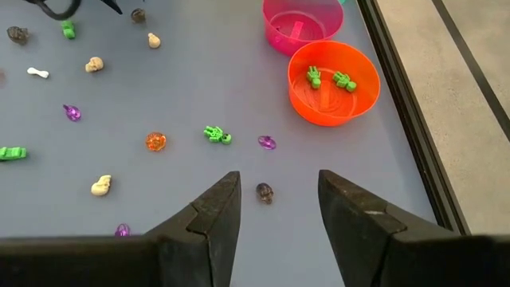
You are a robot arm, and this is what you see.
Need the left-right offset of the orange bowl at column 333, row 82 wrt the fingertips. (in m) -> 0.103 m to the right
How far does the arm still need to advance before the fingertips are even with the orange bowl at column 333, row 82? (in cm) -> 28.3 cm
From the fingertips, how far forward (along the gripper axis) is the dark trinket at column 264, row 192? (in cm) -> 16.0 cm
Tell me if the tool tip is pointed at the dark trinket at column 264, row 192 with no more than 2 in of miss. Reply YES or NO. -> NO
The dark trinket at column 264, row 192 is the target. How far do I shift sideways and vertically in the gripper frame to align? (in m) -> 0.001 m to the right and 0.102 m down
